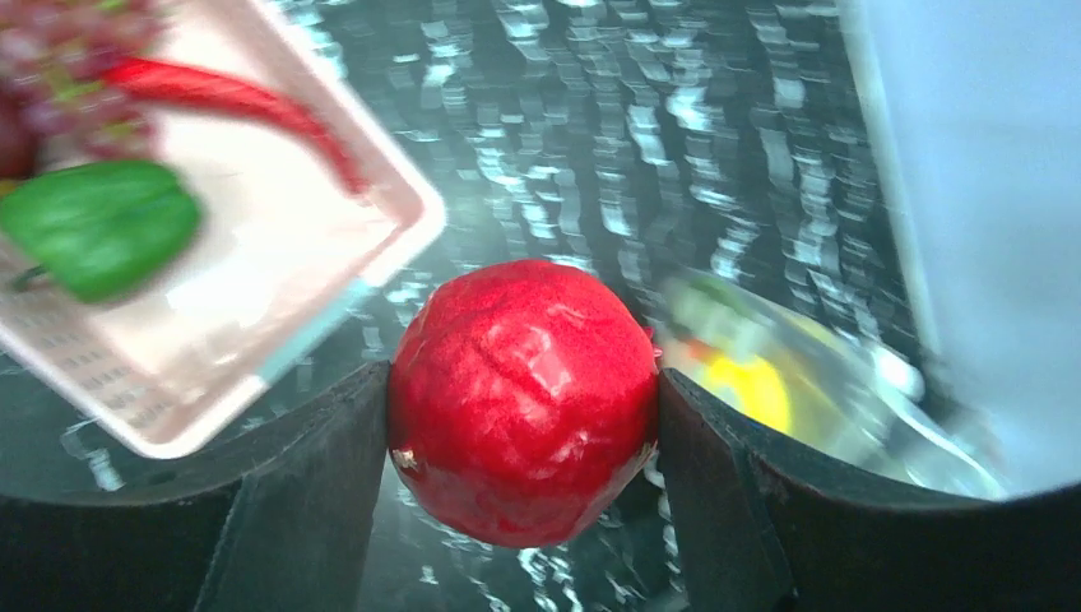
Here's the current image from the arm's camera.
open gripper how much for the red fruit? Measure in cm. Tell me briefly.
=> Approximately 6.5 centimeters.
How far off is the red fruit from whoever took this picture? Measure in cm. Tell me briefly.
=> Roughly 11.9 centimeters.
